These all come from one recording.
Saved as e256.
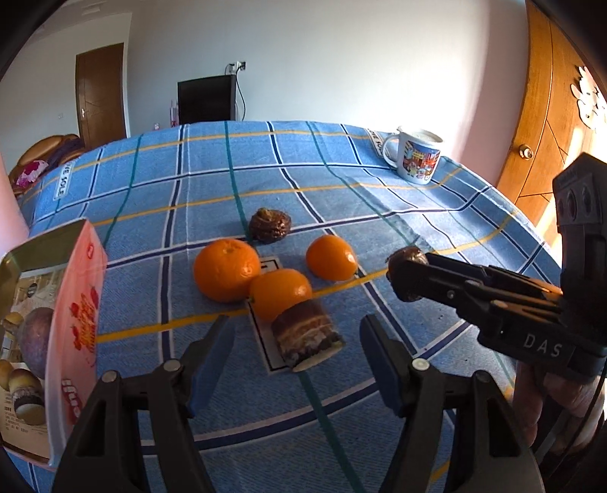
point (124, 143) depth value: 27.5 cm
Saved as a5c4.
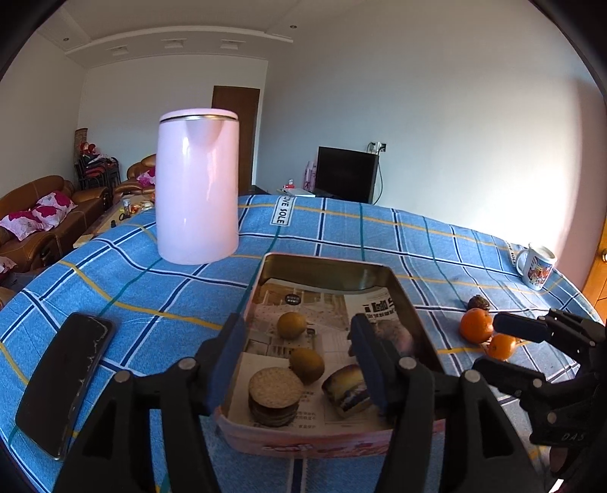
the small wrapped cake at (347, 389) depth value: 13.2 cm
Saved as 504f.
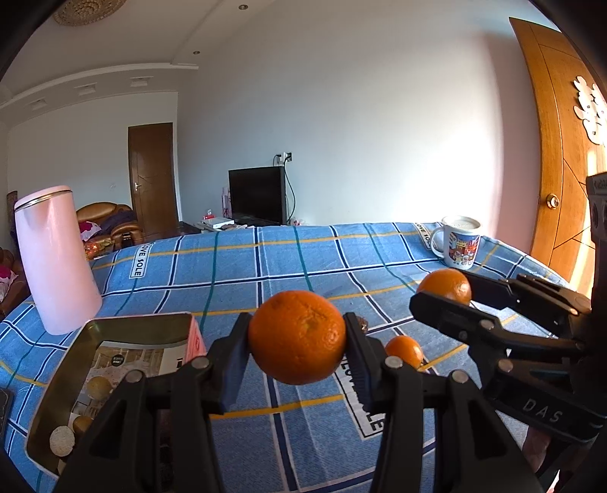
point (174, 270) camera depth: 37.2 cm
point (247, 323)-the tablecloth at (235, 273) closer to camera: point (247, 323)
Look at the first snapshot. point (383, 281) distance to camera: 18.6 cm
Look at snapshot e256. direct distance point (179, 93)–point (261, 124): 185.5 cm
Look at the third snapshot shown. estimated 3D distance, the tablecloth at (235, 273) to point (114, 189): 410.3 cm
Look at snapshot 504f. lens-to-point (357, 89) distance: 111.0 cm
